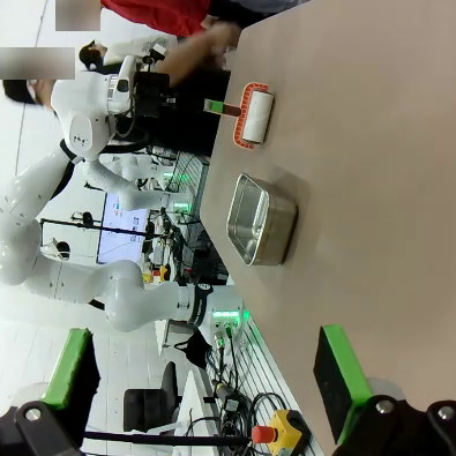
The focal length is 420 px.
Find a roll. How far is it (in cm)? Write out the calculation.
Pixel: (262, 101)
Edges: (251, 143), (263, 91)
Span in pixels = √((263 - 251)² + (143 - 91)²) = 53 px
Physical span ≈ 10.8 cm
Depth = focal length · physical span / span in pixels = 420 · 10.8 / 53 = 85.6 cm
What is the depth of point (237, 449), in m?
1.022
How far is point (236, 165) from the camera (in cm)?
101.3
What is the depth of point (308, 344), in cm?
55.4
